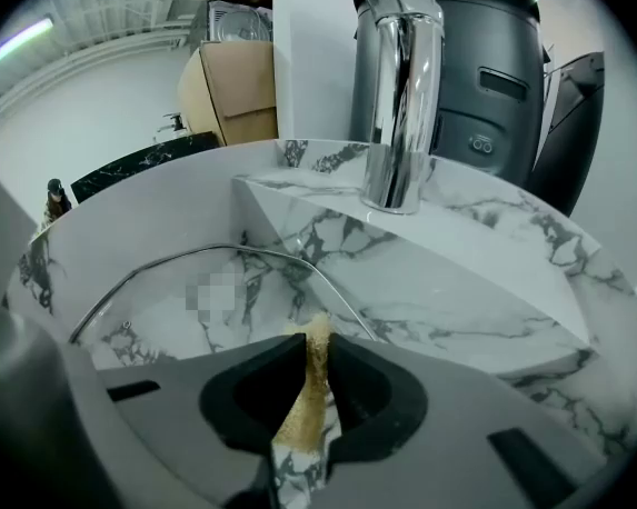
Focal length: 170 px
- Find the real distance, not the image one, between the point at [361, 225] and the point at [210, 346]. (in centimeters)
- 19.4 cm.
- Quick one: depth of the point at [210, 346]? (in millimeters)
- 152 mm.
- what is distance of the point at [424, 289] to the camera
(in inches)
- 3.8 in.
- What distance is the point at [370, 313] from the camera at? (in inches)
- 5.7 in.
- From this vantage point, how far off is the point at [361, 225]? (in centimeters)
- 10.7 cm.
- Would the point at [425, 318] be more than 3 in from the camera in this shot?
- Yes.
